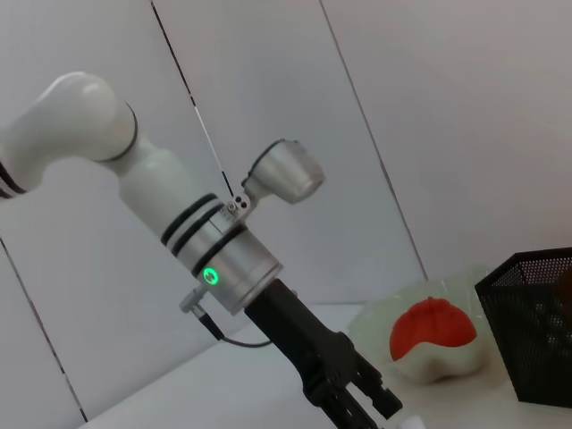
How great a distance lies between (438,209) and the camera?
0.69m

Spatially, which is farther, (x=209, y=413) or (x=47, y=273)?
(x=47, y=273)

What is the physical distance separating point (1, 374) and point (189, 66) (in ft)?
1.98

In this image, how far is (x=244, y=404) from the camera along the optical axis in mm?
688

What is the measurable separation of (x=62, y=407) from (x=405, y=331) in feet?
2.03

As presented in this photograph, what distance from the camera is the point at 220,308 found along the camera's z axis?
3.370 ft

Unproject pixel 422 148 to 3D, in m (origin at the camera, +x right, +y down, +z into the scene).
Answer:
(0.163, -0.084, 0.679)

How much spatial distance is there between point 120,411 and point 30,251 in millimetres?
293

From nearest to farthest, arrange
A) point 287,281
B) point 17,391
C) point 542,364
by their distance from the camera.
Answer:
point 542,364 → point 17,391 → point 287,281

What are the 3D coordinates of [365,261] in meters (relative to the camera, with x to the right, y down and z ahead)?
(0.113, 0.071, 0.839)

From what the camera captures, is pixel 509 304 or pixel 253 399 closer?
pixel 509 304

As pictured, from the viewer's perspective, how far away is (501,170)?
60.9 cm

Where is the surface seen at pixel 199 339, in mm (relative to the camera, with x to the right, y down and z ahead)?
(-172, 230, 1009)

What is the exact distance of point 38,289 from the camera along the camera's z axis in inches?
34.81

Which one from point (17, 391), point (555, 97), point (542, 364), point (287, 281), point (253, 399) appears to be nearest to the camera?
point (542, 364)

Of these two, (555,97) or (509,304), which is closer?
(509,304)

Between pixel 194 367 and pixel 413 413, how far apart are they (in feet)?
1.62

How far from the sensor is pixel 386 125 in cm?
70.7

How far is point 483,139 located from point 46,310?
0.71 metres

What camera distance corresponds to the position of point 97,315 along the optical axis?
3.040ft

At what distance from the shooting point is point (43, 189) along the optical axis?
894mm

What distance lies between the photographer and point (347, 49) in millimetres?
711

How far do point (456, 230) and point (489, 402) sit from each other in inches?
9.83
